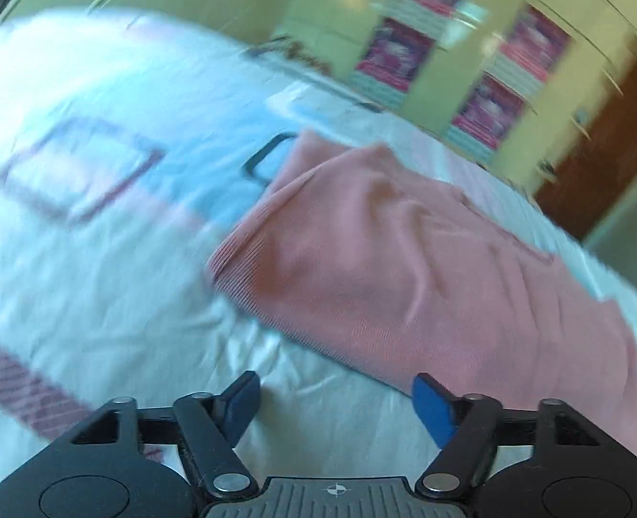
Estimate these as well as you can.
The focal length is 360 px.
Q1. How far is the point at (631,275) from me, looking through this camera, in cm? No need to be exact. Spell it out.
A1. two hundred twenty-four centimetres

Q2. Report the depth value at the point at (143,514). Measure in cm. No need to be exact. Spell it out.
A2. four centimetres

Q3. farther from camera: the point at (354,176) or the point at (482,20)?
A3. the point at (482,20)

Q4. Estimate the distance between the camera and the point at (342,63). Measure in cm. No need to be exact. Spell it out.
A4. two hundred twenty centimetres

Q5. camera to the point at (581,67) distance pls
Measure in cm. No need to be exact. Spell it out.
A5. one hundred seventy-two centimetres

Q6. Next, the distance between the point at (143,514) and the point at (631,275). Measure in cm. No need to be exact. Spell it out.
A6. three hundred fifty-three centimetres

